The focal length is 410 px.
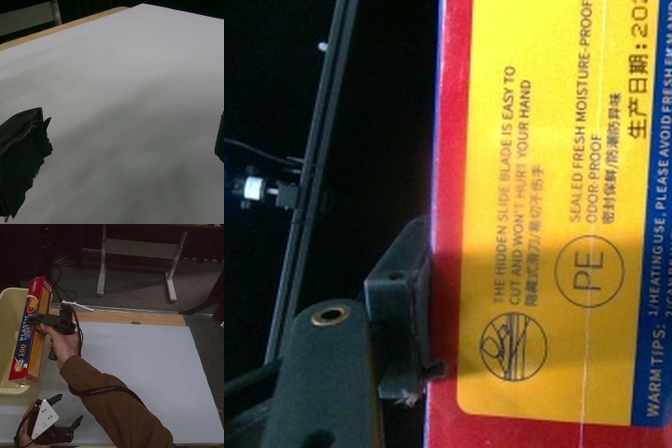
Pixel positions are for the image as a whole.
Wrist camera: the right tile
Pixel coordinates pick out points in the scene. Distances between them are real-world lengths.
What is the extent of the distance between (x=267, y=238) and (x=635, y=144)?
903 millimetres

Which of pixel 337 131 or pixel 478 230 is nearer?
pixel 478 230

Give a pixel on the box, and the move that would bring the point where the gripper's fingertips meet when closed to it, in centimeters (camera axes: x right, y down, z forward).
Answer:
(577, 215), offset (-0.3, -0.8, -3.6)

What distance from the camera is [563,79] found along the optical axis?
0.072 m

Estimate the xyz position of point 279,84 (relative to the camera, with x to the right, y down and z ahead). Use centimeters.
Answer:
(-32.2, -27.0, 84.8)

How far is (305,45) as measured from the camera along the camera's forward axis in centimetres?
84.5

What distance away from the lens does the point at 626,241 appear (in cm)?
7.3

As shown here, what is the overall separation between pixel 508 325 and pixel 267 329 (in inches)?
36.59

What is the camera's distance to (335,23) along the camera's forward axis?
2.712ft

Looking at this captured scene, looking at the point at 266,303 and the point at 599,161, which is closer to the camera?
the point at 599,161

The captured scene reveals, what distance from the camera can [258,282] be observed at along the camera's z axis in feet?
2.924

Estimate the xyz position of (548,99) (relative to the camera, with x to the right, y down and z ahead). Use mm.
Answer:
(18, -23, 73)

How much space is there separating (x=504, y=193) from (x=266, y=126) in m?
0.876

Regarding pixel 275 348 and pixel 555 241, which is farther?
pixel 275 348

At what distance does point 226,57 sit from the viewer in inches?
32.65

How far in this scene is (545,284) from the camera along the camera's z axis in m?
0.076

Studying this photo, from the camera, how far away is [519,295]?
0.078m
